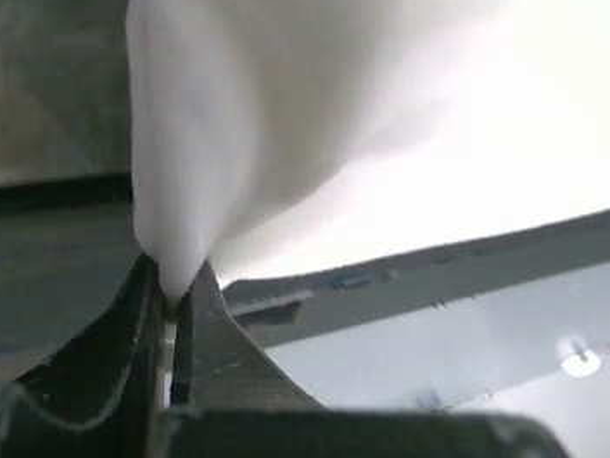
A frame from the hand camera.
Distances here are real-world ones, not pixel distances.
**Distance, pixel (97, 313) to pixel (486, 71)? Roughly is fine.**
About 11cm.

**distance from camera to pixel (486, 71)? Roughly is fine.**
About 14cm.

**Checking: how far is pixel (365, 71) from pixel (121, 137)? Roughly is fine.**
About 5cm.

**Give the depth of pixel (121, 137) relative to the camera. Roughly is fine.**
About 12cm.

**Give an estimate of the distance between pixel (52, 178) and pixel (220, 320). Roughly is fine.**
About 5cm.

